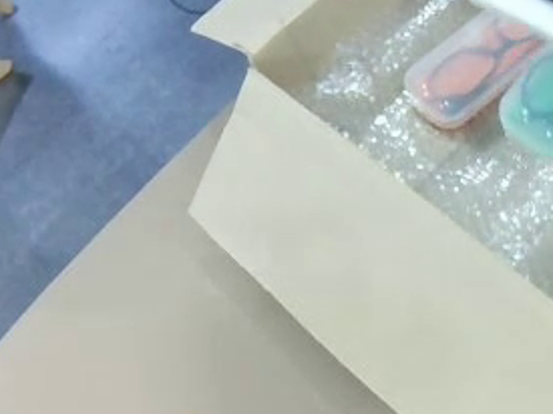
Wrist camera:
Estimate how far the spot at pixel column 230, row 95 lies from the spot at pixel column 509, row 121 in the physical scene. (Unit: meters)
It's about 1.401 m.
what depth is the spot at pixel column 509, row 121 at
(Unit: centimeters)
Somewhere near 44.3 cm.
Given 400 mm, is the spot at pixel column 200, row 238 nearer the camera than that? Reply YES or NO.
NO
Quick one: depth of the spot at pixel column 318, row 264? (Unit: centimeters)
The camera is 49.5 cm from the spot at pixel column 318, row 264.
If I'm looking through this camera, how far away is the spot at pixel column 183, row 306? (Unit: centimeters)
57.2 cm, roughly.
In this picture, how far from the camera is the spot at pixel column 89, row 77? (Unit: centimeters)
197.8 cm from the camera.
